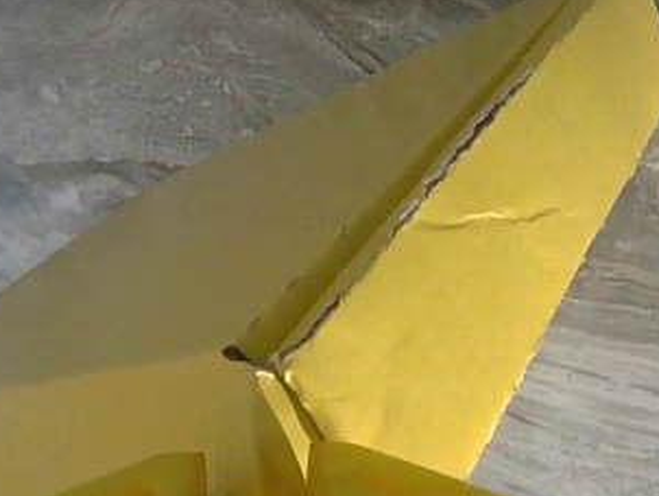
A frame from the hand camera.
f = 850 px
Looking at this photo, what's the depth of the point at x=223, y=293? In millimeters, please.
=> 120
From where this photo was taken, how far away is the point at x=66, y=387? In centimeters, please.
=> 12.4
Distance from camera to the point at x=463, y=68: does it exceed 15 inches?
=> No.
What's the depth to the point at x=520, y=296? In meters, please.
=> 0.131
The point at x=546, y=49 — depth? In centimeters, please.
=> 14.7
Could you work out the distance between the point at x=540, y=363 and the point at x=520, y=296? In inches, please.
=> 7.0
